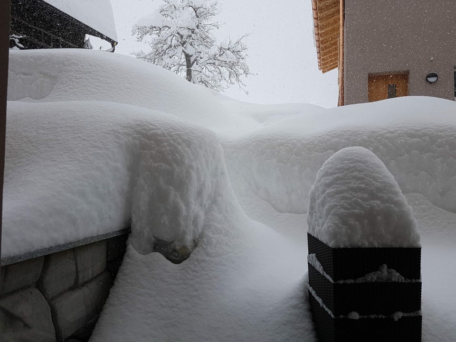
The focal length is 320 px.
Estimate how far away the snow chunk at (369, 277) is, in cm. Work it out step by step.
Opposite edges: (337, 281), (405, 280)
Physical span ≈ 32.4 cm
Apparent span = √((405 − 337)² + (281 − 280)²) = 68 px
Distance = focal length × physical span ÷ apparent span = 320 × 32.4 ÷ 68 = 152.5 cm
